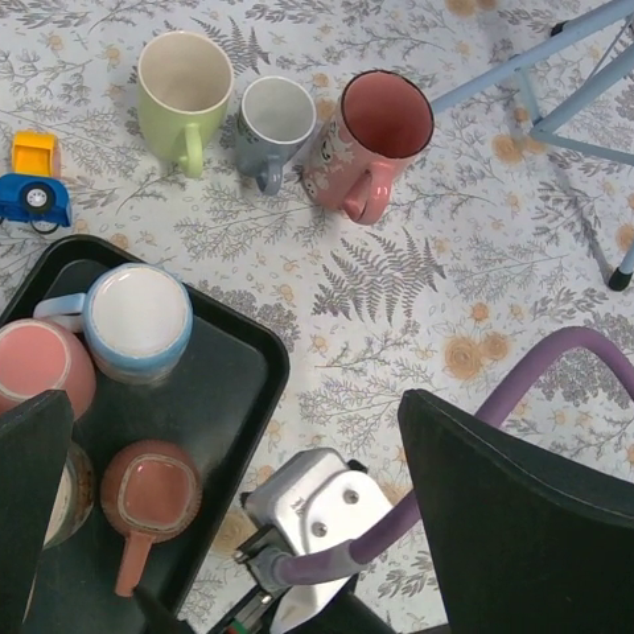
If a vertical line swept across the image from right to left, which would it hit last: the blue toy car or the yellow mug seen at (184, 69)? Answer in JSON. -> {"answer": "the blue toy car"}
Suppose the small pink mug seen at (386, 118) gets towed away from the blue toy car. Which side of the small pink mug seen at (386, 118) is at the back, right or left? Answer in JSON. -> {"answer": "left"}
Dragging the yellow mug seen at (184, 69) to the left in the image: away from the centre or toward the centre? Answer in JSON. -> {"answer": "away from the centre"}
